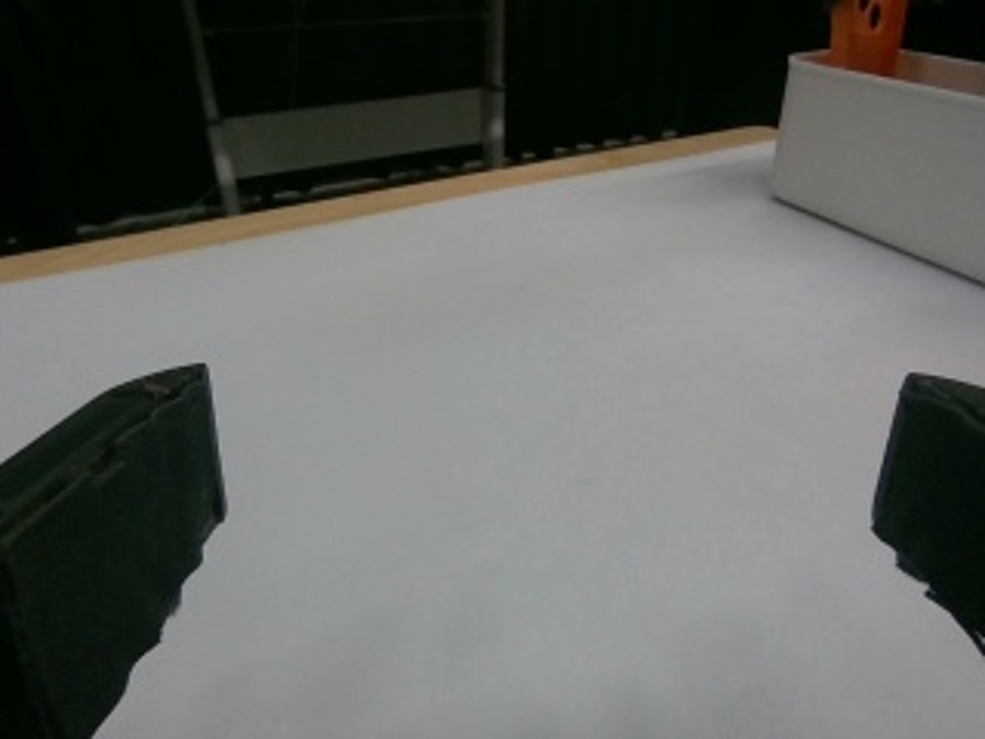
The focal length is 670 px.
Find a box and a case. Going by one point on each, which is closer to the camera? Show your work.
Box: pixel (943, 170), depth ≈ 37.3 cm
Case: pixel (860, 32), depth ≈ 41.4 cm
Comparison: 37.3 < 41.4
Closer: box
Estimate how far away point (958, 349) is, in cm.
32.3
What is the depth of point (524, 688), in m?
0.180
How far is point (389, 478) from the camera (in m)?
0.246
